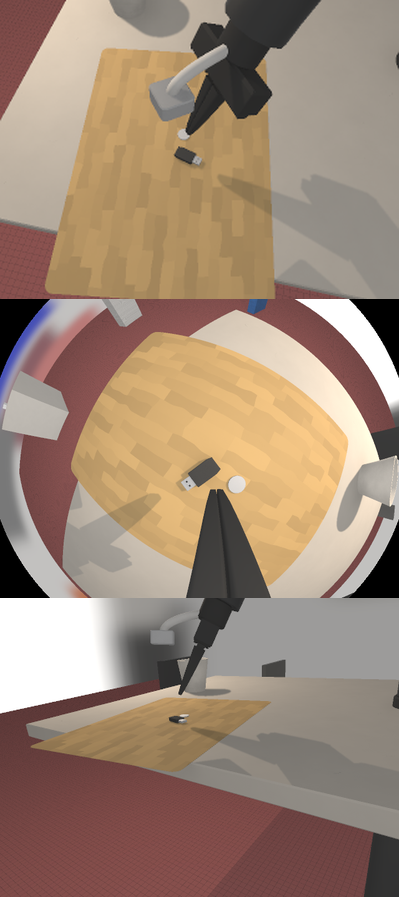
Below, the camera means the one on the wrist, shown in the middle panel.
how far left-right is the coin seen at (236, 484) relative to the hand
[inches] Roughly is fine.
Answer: Right by 1 in
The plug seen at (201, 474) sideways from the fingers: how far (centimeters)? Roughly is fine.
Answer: Left by 1 cm
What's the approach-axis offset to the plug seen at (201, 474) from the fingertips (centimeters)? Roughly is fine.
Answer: 4 cm
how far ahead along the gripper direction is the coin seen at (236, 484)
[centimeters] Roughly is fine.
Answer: 4 cm
